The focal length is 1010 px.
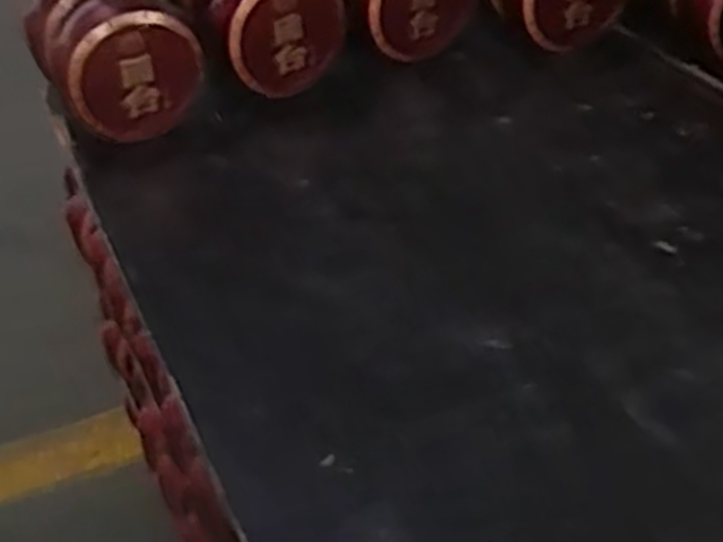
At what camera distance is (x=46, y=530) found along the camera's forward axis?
4.841ft

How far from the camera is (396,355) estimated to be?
0.73m

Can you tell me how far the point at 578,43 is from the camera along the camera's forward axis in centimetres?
109.3

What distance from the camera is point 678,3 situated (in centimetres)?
107.7

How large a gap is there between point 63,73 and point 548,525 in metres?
0.64

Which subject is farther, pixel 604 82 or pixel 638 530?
pixel 604 82

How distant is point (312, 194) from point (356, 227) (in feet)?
0.25

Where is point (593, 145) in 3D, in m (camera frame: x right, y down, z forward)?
(0.211, -0.114, 0.927)

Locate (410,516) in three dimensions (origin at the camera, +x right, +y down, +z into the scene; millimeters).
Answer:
(30, 150, 614)

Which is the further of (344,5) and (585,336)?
(344,5)

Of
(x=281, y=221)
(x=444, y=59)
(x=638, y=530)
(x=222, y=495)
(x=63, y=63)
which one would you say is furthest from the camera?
(x=444, y=59)

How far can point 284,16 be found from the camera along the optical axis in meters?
0.99

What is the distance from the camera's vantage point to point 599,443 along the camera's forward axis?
64.1 centimetres

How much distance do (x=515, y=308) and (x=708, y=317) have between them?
13.7 cm

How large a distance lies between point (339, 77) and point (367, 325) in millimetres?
394

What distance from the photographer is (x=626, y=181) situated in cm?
87.7

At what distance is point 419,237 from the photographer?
830 millimetres

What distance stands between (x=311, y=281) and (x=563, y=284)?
0.20m

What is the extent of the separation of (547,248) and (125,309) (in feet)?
1.26

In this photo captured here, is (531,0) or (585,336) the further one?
(531,0)

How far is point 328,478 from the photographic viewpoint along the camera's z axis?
64.4cm

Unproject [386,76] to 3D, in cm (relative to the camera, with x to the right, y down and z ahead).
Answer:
(2.7, -20.6, 108.2)

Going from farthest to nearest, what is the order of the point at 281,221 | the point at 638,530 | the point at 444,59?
the point at 444,59 → the point at 281,221 → the point at 638,530
